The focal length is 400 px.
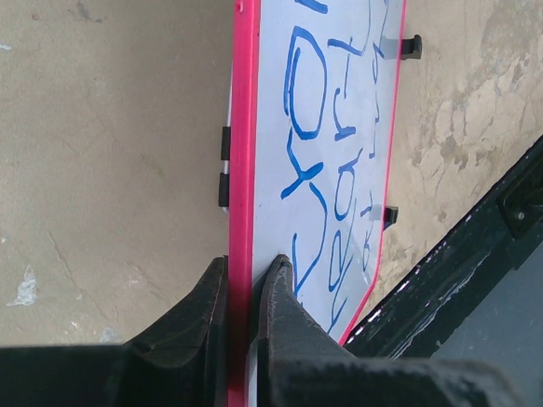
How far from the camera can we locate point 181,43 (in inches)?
11.20

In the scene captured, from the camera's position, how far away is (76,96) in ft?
0.86

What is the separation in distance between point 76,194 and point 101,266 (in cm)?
5.7

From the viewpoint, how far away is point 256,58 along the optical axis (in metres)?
0.11

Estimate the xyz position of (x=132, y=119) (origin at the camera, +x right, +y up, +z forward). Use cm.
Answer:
(-9.8, 5.9, 28.1)

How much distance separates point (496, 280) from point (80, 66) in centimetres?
51.1

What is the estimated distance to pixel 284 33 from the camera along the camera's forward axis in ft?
0.42

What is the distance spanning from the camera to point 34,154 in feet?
0.85

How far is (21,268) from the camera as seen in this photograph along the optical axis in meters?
0.27

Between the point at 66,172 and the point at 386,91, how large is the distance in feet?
0.79

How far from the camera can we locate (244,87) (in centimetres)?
10.9

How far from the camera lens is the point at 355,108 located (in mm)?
223

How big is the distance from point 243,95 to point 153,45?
19.9 cm

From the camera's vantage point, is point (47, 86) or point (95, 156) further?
point (95, 156)

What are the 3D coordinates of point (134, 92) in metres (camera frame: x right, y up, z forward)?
(-0.096, 0.078, 0.278)

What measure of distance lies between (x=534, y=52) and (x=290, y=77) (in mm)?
454

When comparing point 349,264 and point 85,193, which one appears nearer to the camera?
point 349,264

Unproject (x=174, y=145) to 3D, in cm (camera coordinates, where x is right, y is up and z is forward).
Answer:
(-7.2, 4.3, 29.8)

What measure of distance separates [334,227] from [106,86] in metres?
0.18

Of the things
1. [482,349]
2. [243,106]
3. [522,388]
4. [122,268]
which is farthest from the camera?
[522,388]

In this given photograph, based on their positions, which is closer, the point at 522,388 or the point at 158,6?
the point at 158,6

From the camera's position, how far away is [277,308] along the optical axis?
96mm

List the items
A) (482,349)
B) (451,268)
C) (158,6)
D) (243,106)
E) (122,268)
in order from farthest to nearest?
1. (482,349)
2. (451,268)
3. (122,268)
4. (158,6)
5. (243,106)
